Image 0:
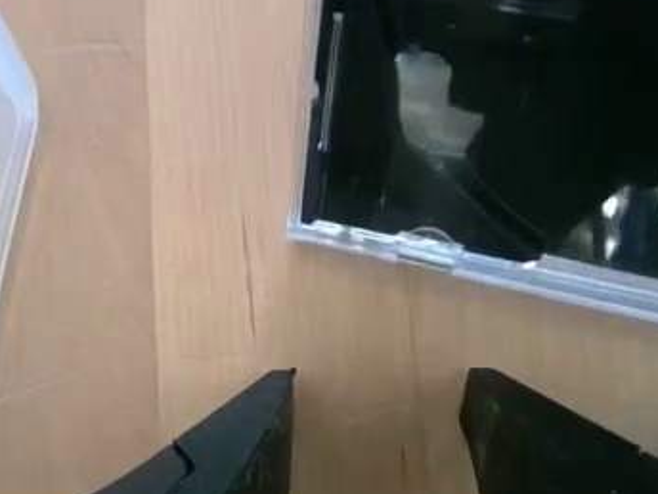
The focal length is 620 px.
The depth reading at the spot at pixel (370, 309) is 104 millimeters.
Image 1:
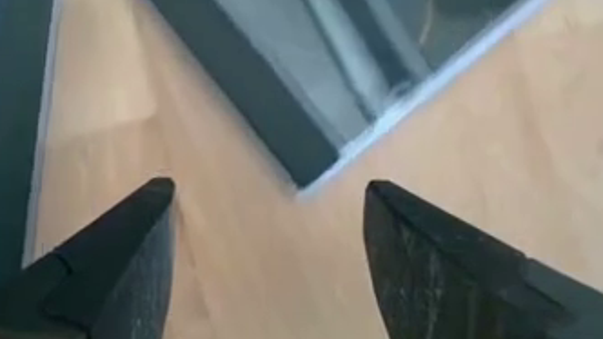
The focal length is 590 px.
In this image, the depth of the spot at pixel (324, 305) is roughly 144 millimeters.
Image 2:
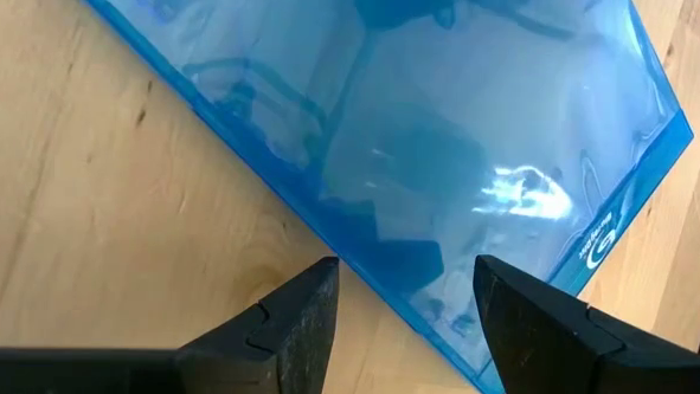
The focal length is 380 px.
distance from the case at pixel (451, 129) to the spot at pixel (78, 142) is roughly 103 millimeters
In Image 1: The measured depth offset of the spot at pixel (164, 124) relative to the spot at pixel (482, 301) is 67 millimeters.
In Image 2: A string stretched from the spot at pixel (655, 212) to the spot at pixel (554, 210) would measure 71 millimeters.
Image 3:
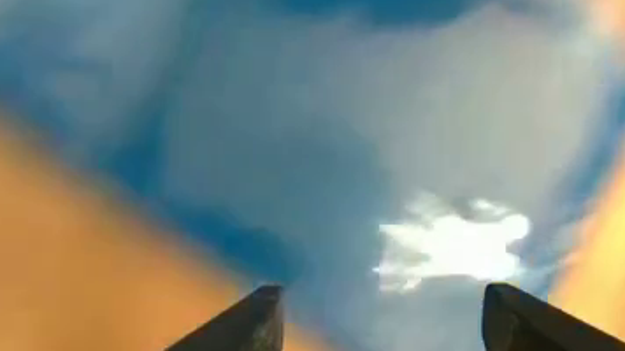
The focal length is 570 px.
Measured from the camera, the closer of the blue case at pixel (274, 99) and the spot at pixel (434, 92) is the blue case at pixel (274, 99).
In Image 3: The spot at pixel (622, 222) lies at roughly 229 millimeters from the camera.
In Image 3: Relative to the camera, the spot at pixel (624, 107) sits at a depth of 227 millimeters.
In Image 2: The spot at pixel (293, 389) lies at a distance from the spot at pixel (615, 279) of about 164 millimeters.
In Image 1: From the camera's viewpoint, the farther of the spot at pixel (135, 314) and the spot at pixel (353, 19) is the spot at pixel (353, 19).
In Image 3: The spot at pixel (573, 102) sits 208 millimeters from the camera.
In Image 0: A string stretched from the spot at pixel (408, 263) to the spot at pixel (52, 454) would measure 69 millimeters.
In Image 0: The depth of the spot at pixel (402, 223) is 106 millimeters.
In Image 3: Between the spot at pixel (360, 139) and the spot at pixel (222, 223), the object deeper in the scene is the spot at pixel (360, 139).
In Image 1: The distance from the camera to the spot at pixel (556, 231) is 158 millimeters.
